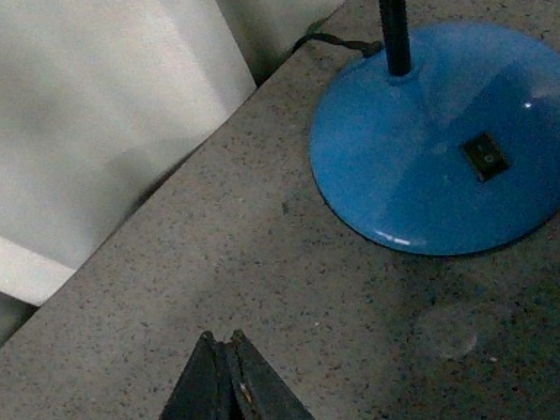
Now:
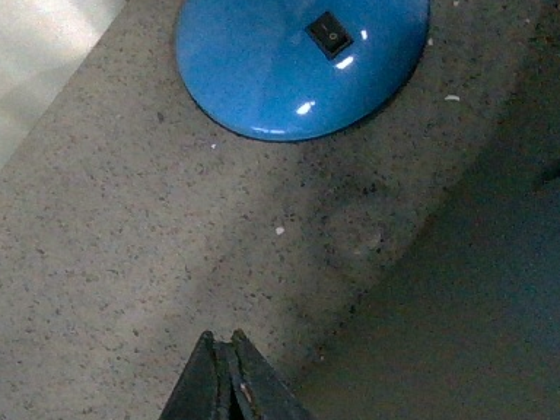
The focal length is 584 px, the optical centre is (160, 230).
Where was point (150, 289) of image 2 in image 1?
hidden
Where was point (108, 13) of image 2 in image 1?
[238, 95]
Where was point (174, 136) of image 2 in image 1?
[296, 229]
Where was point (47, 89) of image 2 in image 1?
[167, 160]
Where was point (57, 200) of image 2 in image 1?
[167, 275]
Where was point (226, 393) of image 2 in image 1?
on the gripper
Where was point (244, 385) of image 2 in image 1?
on the gripper
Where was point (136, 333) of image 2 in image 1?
out of view
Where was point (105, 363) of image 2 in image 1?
out of view
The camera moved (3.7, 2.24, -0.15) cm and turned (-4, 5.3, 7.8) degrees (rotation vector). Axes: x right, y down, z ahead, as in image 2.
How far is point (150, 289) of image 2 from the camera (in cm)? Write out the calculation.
Same point in image 1: hidden, so can't triangulate
Depth by eye ≈ 32.2 cm
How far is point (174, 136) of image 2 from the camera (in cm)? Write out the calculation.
Same point in image 1: (296, 229)
Lens distortion: small
With the camera's turn undone = (296, 229) rotated by (4, -5.3, -7.8) degrees = (236, 174)
Parallax in x = 236 − 174 = 62 px
Pixels from centre = 236 − 160 = 76 px
Depth = (focal length × move right − pixels from centre × move ahead) ÷ parallax = (584 × 3.7 − 76 × (-0.15)) ÷ 62 = (2160.8 − (-11.4)) ÷ 62 = 2172.2 ÷ 62 = 35.0 cm
